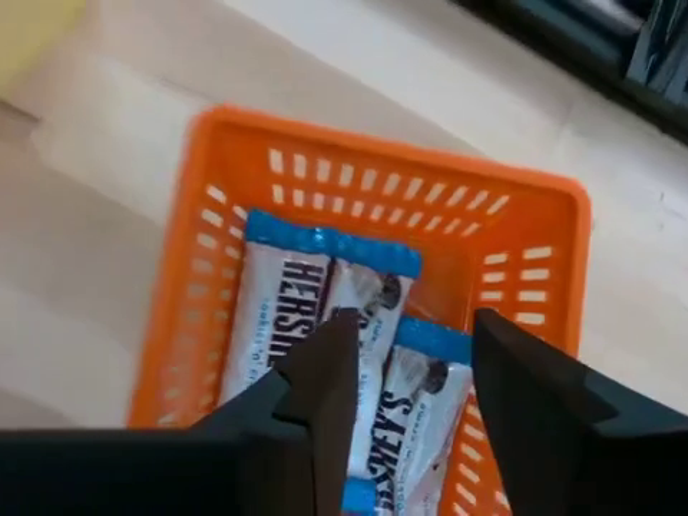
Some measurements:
[INFO] the orange basket at (371, 187) depth (centimeters): 14.6
[INFO] the point at (536, 139) distance to camera (centimeters): 19.0
[INFO] nearest to cam (the point at (463, 184)|the point at (392, 446)): point at (463, 184)
[INFO] viewer distance to the point at (383, 123) (centimeters): 18.6
[INFO] the point at (283, 364) distance from viewpoint (centimeters): 7.7
[INFO] the point at (437, 294) z-depth (centimeters): 17.8
